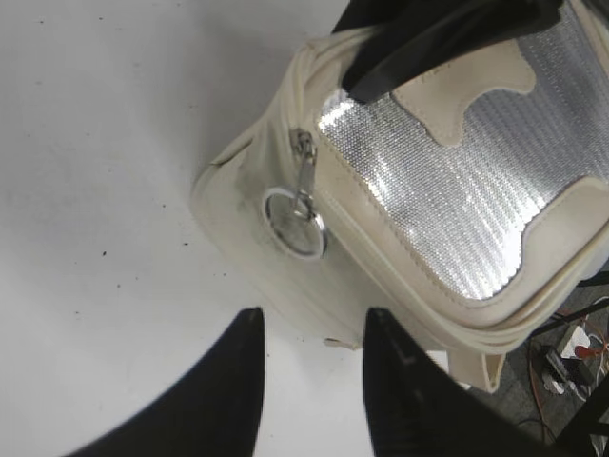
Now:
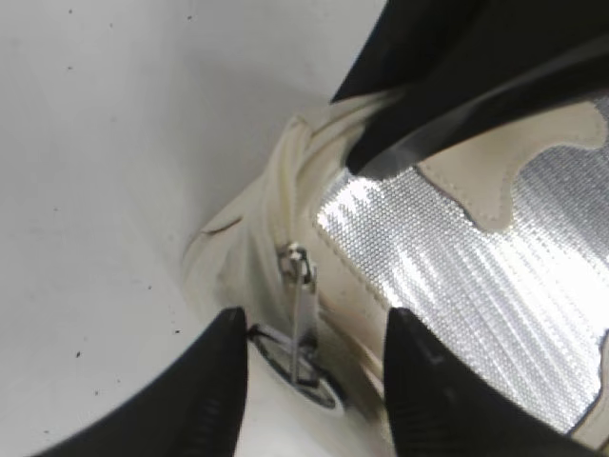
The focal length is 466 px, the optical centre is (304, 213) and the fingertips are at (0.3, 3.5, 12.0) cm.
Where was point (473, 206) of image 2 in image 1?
[433, 126]
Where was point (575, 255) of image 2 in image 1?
[507, 168]
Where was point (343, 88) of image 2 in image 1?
[339, 26]
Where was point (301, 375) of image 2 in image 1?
[298, 212]
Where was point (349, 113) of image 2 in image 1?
[344, 41]
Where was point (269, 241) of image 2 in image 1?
[285, 125]
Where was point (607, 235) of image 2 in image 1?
[531, 156]
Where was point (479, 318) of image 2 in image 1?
[434, 207]
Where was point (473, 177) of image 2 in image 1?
[433, 105]
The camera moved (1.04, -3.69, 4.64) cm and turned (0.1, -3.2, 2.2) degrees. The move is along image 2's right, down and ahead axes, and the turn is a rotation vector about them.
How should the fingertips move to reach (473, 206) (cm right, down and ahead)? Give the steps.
Same point in image 1: (433, 126)
Lens distortion: small
With the camera's turn undone = (433, 126) rotated by (-0.1, 3.2, -2.2) degrees = (458, 120)
Shift in y = 120 − 206 = -86 px
Pixels from centre = 120 − 213 = -93 px
Depth = (focal length × move down − pixels from centre × move ahead) / shift = (466 × (-3.69) − (-93) × 4.64) / (-86) = (-1719.54 − (-431.52)) / (-86) = -1288.02 / (-86) = 15.0 cm
Right of the camera = (x − centre x) × depth / focal length = (473 − 304) × 15.0 / 466 = 5.4 cm
Down from the camera = (y − centre y) × depth / focal length = (206 − 213) × 15.0 / 466 = -0.2 cm
Offset = (right, down, depth) − fingertips = (5.4, -0.2, 15.0) − (0.3, 3.5, 12.0) = (5.1, -3.7, 3.0) cm
If I closed now, would that point be between the fingertips? no
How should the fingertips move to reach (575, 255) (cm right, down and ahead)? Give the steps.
Same point in image 1: (507, 168)
Lens distortion: small
With the camera's turn undone = (507, 168) rotated by (-0.1, 3.2, -2.2) degrees = (537, 159)
Shift in y = 159 − 255 = -96 px
Pixels from centre = 159 − 213 = -54 px
Depth = (focal length × move down − pixels from centre × move ahead) / shift = (466 × (-3.69) − (-54) × 4.64) / (-96) = (-1719.54 − (-250.56)) / (-96) = -1468.98 / (-96) = 15.3 cm
Right of the camera = (x − centre x) × depth / focal length = (575 − 304) × 15.3 / 466 = 8.9 cm
Down from the camera = (y − centre y) × depth / focal length = (255 − 213) × 15.3 / 466 = 1.4 cm
Offset = (right, down, depth) − fingertips = (8.9, 1.4, 15.3) − (0.3, 3.5, 12.0) = (8.6, -2.1, 3.3) cm
If I closed now, would that point be between the fingertips? no
